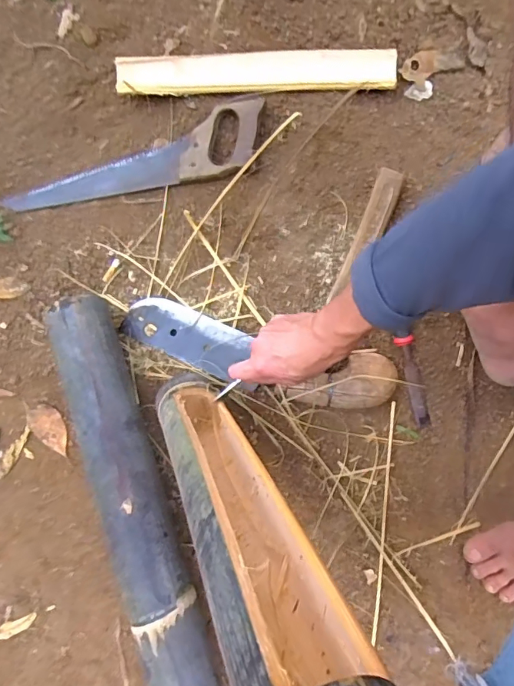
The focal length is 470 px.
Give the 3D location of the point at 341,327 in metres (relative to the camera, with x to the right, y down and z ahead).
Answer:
(0.087, -0.015, 0.474)

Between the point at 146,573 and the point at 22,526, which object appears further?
the point at 22,526

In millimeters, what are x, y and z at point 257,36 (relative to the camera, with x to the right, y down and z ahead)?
(2, -441, 693)

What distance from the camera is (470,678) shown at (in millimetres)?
304

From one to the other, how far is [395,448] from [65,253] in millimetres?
548

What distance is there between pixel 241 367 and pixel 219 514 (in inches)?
9.04

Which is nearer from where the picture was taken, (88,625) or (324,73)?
(88,625)

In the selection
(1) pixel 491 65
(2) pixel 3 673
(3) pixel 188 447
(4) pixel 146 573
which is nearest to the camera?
(3) pixel 188 447

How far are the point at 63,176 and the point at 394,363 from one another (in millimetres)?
556

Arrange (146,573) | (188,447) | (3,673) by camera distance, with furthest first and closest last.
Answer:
(3,673) > (146,573) > (188,447)

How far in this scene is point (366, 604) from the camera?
579 mm

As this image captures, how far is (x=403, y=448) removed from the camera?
60.9 centimetres

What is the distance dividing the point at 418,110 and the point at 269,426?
1.668ft

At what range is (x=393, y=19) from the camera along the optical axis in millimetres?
686

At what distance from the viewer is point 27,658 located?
23.23 inches

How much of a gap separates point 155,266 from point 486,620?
2.140ft

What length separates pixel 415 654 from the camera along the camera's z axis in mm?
560

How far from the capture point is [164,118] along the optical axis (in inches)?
28.03

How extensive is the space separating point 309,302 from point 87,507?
0.413 meters

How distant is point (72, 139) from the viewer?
2.432ft

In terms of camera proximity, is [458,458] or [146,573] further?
[458,458]

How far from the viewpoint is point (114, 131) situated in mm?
720

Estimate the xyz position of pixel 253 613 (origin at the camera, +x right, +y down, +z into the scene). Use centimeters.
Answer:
(-0.2, 15.5, 26.1)
